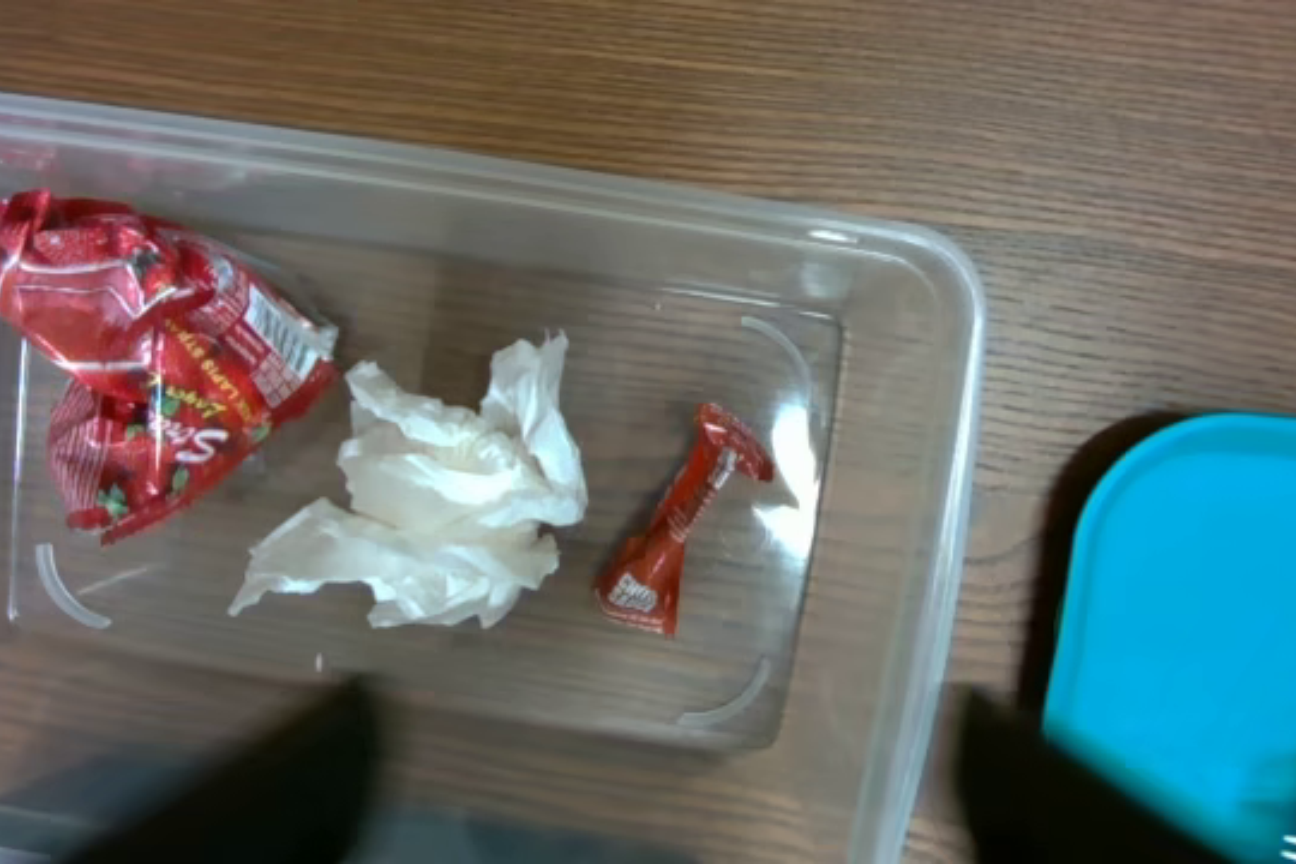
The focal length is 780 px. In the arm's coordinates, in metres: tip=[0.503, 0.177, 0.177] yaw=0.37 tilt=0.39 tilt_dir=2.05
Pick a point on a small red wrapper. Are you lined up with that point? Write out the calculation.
Small red wrapper: pixel (678, 529)
Going straight down, the gripper lands at: (685, 503)
Offset right in the picture ≈ -0.003 m
Offset up in the picture ≈ -0.007 m
Picture right, in the arm's axes = (cos(yaw), sin(yaw)) = (cos(0.37), sin(0.37)) = (0.932, 0.362)
Picture up, in the arm's axes = (-sin(yaw), cos(yaw)) = (-0.362, 0.932)
Move = offset right * picture right + offset up * picture up = -0.003 * (0.932, 0.362) + (-0.007) * (-0.362, 0.932) = (0.000, -0.008) m
Target = tip + move = (0.503, 0.177) + (0.000, -0.008) = (0.503, 0.169) m
Distance to move = sqrt(0.000^2 + (-0.008)^2) = 0.008 m
Lined up (within 0.02 m)? 0.008 < 0.02, so yes
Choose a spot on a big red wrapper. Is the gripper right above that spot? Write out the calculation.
Big red wrapper: pixel (138, 361)
Going straight down, the gripper lands at: (685, 503)
Offset right in the picture ≈ -0.178 m
Offset up in the picture ≈ 0.044 m
Picture right, in the arm's axes = (cos(yaw), sin(yaw)) = (cos(0.37), sin(0.37)) = (0.932, 0.362)
Picture up, in the arm's axes = (-sin(yaw), cos(yaw)) = (-0.362, 0.932)
Move = offset right * picture right + offset up * picture up = -0.178 * (0.932, 0.362) + 0.044 * (-0.362, 0.932) = (-0.182, -0.023) m
Target = tip + move = (0.503, 0.177) + (-0.182, -0.023) = (0.321, 0.154) m
Distance to move = sqrt((-0.182)^2 + (-0.023)^2) = 0.183 m
Lined up (within 0.02 m)? 0.183 >= 0.02, so no
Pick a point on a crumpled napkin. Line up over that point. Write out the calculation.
Crumpled napkin: pixel (438, 490)
Going straight down, the gripper lands at: (685, 503)
Offset right in the picture ≈ -0.072 m
Offset up in the picture ≈ 0.008 m
Picture right, in the arm's axes = (cos(yaw), sin(yaw)) = (cos(0.37), sin(0.37)) = (0.932, 0.362)
Picture up, in the arm's axes = (-sin(yaw), cos(yaw)) = (-0.362, 0.932)
Move = offset right * picture right + offset up * picture up = -0.072 * (0.932, 0.362) + 0.008 * (-0.362, 0.932) = (-0.070, -0.019) m
Target = tip + move = (0.503, 0.177) + (-0.070, -0.019) = (0.433, 0.158) m
Distance to move = sqrt((-0.070)^2 + (-0.019)^2) = 0.073 m
Lined up before the move (within 0.02 m)? 0.073 >= 0.02, so no
